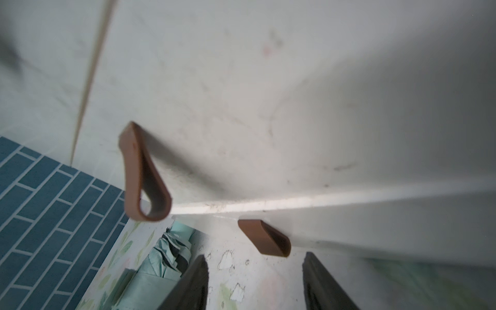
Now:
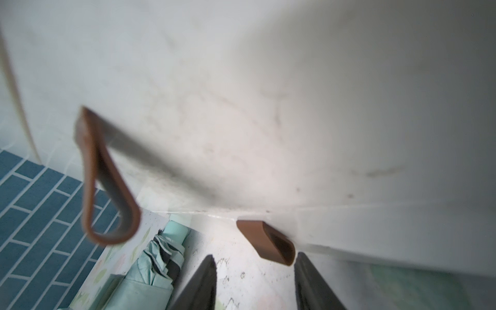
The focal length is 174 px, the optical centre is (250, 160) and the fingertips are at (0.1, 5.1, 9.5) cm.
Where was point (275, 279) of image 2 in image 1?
[276, 262]
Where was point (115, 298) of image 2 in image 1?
[129, 290]
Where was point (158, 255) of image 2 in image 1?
[168, 250]
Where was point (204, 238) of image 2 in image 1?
[209, 235]
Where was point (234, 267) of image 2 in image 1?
[239, 257]
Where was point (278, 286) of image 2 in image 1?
[279, 267]
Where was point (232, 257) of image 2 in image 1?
[236, 248]
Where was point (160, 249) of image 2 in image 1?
[169, 245]
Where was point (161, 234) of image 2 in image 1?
[169, 232]
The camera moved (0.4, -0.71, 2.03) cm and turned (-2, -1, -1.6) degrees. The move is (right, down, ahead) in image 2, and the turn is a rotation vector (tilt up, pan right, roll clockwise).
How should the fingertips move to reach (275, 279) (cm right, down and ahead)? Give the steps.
In image 1: (276, 262)
Lens distortion: small
Corrected for the turn = (276, 262) rotated by (2, 1, 1.6) degrees = (276, 255)
Parallax in y = 255 - 279 = -24 px
Pixels from centre = 255 - 160 = 95 px
Depth = (focal length × move down - pixels from centre × move ahead) / parallax = (174 × (-0.71) - 95 × 2.03) / (-24) = (-123.54 - 192.85) / (-24) = -316.39 / (-24) = 13.2 cm
Right of the camera ≈ 1.9 cm
Down from the camera ≈ 8.4 cm
Offset = (right, down, depth) - fingertips = (1.9, 8.4, 13.2) - (0.1, 5.1, 9.5) = (1.8, 3.3, 3.7) cm
Between the fingers? no
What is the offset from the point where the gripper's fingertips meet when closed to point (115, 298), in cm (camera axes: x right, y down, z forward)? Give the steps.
In image 1: (129, 290)
Lens distortion: small
Corrected for the turn = (129, 290) rotated by (2, 1, 1.6) degrees = (133, 276)
Parallax in y = 276 - 298 = -22 px
Pixels from centre = 276 - 160 = 116 px
Depth = (focal length × move down - pixels from centre × move ahead) / parallax = (174 × (-0.71) - 116 × 2.03) / (-22) = (-123.54 - 235.48) / (-22) = -359.02 / (-22) = 16.3 cm
Right of the camera ≈ -12.7 cm
Down from the camera ≈ 12.1 cm
Offset = (right, down, depth) - fingertips = (-12.7, 12.1, 16.3) - (0.1, 5.1, 9.5) = (-12.8, 7.0, 6.8) cm
Between the fingers? no
